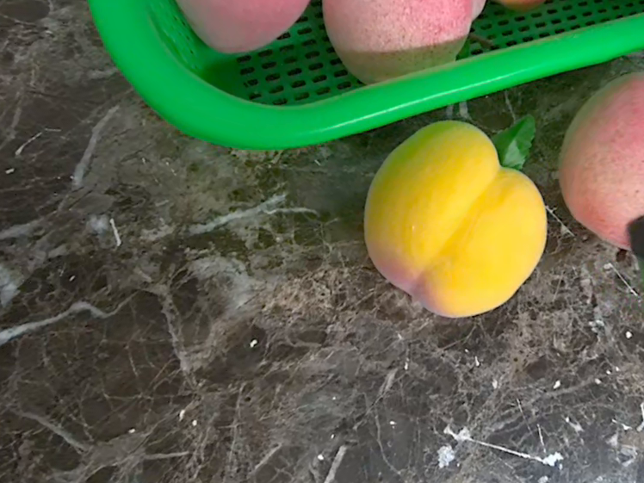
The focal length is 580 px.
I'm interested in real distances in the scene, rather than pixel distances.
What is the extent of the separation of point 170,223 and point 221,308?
0.151 ft

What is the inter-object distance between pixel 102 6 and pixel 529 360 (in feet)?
0.791

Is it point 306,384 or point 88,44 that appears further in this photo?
point 88,44

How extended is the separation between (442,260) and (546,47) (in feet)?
0.303

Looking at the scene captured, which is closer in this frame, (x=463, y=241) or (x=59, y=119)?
(x=463, y=241)

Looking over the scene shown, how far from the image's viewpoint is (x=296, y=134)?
20.7 cm

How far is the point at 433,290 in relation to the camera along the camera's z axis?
24.4 centimetres

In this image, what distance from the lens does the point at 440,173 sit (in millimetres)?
235

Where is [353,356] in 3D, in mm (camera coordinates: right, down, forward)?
(18, 52, 290)

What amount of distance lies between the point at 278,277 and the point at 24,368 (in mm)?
110

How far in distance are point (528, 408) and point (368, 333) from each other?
90mm

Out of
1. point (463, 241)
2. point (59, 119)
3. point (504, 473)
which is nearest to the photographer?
point (463, 241)

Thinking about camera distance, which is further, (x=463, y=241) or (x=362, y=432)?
(x=362, y=432)

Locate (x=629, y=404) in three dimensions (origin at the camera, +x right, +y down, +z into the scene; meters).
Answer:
(0.165, 0.082, 0.293)

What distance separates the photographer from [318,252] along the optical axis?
0.980ft

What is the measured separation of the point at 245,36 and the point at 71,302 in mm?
136

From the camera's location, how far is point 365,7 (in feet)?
0.825

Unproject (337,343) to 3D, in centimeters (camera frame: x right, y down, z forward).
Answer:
(1.0, 4.6, 29.0)

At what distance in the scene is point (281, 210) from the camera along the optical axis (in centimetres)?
30.2

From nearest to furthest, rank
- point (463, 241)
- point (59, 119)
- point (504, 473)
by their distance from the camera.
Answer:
point (463, 241)
point (504, 473)
point (59, 119)

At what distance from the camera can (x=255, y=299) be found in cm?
29.2

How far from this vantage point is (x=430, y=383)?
11.38 inches

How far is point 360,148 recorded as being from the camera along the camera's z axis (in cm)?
31.1
